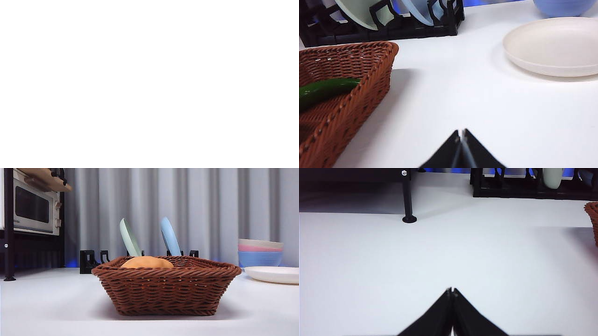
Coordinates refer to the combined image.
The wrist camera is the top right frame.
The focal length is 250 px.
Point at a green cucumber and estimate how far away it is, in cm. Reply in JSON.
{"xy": [316, 93], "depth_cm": 35.2}
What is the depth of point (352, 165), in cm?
27.5
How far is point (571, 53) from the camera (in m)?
0.41
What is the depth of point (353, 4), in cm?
58.4
